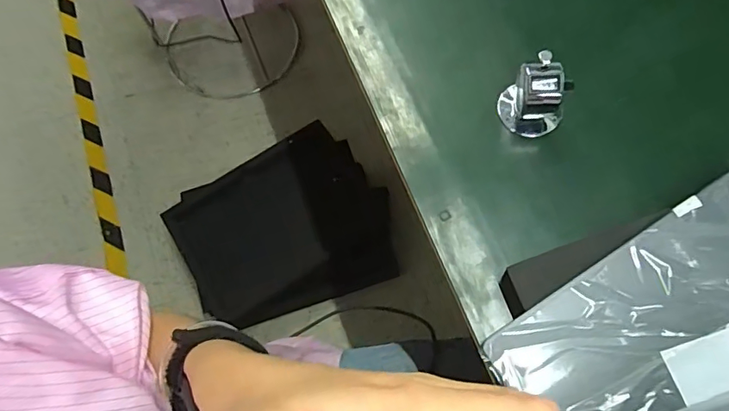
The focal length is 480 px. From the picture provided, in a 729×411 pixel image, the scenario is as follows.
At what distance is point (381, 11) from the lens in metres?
0.483

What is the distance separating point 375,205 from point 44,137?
1022 mm

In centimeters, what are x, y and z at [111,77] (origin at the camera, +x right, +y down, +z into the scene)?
(-74.2, -37.4, 146.5)

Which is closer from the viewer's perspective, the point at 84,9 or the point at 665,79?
the point at 665,79

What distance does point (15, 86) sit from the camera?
150.6cm

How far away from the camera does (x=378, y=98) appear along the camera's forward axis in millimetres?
440

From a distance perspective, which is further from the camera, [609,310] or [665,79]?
[665,79]

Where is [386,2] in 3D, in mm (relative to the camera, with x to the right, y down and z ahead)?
(22, -202, 487)

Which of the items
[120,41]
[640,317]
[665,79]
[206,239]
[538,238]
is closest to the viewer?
[640,317]

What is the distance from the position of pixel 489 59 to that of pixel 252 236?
30.60 inches

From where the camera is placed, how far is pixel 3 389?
21.2cm

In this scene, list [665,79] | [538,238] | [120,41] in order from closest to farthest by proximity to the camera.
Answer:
[538,238] < [665,79] < [120,41]

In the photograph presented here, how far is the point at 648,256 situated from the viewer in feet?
1.085

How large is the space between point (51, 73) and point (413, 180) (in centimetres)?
152.4

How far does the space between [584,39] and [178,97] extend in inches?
47.43

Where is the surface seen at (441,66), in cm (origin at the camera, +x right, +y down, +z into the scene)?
(7.2, -12.9, 45.4)

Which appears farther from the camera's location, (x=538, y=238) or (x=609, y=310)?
(x=538, y=238)

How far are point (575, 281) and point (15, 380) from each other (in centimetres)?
32.1

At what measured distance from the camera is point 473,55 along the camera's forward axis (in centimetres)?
45.8

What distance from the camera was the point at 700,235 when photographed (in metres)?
0.333

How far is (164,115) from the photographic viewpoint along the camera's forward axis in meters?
1.375

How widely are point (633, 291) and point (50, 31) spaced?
1.806 m

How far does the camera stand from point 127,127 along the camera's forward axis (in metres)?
1.387
